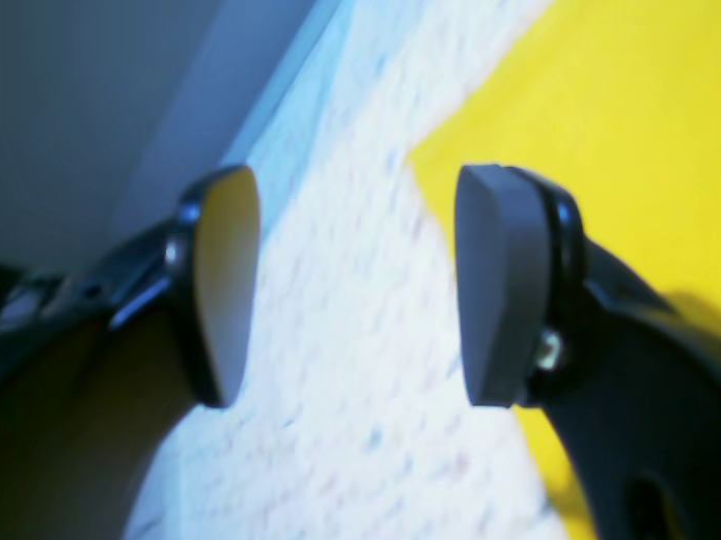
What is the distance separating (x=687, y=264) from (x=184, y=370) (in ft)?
0.826

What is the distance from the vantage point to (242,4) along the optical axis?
2.098 ft

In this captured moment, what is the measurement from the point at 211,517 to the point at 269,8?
1.832 feet

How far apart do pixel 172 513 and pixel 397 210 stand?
1.434 feet

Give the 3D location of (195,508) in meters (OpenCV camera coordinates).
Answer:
(-0.170, 0.246, 0.597)

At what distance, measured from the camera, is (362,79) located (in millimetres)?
570

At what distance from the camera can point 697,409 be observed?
0.210 feet

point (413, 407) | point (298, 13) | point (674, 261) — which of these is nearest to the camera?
point (674, 261)

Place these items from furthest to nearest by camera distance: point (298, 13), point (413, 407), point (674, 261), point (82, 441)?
point (298, 13) > point (413, 407) > point (674, 261) > point (82, 441)

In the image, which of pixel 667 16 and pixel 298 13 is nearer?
pixel 667 16

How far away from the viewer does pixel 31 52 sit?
0.619 metres

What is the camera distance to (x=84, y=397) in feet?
0.240

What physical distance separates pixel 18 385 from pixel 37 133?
29.31 inches

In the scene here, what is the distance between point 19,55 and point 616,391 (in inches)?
28.56

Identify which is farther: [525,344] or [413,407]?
[413,407]

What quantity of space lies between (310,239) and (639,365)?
0.499m

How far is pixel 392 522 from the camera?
374 mm

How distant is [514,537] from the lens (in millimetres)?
303

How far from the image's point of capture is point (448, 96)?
450mm

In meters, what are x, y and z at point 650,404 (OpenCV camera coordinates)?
(0.037, 0.017, 0.072)

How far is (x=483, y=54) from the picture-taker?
427 mm

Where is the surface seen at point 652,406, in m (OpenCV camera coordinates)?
(0.037, 0.017, 0.072)

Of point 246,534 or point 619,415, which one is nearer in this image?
point 619,415
